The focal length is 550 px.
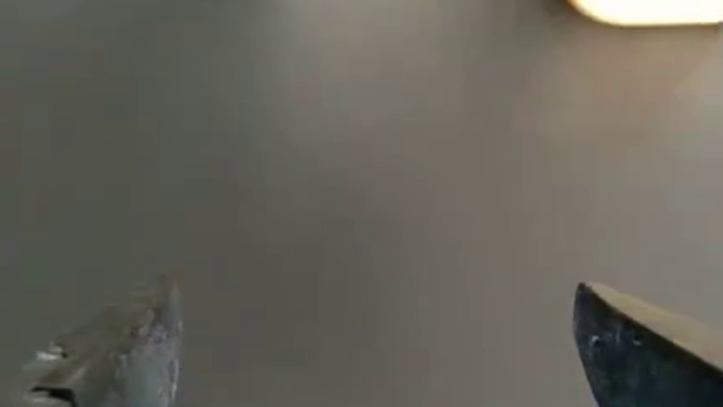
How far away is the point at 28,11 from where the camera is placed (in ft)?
0.897

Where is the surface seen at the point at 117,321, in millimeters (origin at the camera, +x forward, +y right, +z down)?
(83, -37, 18)

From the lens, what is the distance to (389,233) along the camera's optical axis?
0.731 feet

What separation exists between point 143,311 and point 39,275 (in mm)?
136

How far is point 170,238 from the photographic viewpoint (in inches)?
8.25

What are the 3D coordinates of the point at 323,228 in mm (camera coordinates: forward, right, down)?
(221, -15, 10)

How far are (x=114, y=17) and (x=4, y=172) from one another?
0.338 feet

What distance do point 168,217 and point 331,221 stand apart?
64 mm

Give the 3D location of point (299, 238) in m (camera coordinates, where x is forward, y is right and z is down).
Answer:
(0.216, -0.024, 0.014)

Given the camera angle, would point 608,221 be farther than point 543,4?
No

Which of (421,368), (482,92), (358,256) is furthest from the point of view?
(482,92)

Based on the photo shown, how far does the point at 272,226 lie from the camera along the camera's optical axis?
0.218 meters

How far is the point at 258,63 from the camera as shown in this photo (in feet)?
0.887

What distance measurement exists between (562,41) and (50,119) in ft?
0.861

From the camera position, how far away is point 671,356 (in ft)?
0.258

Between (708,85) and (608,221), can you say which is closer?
(608,221)

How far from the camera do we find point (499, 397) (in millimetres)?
189

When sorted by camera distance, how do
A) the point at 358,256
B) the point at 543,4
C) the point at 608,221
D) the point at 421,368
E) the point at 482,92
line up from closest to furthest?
the point at 421,368, the point at 358,256, the point at 608,221, the point at 482,92, the point at 543,4

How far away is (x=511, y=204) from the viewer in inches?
9.42

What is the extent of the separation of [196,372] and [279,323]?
0.032m

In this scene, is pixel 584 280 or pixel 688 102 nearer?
pixel 584 280

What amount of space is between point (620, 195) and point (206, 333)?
186mm

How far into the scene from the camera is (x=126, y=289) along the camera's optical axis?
0.640ft
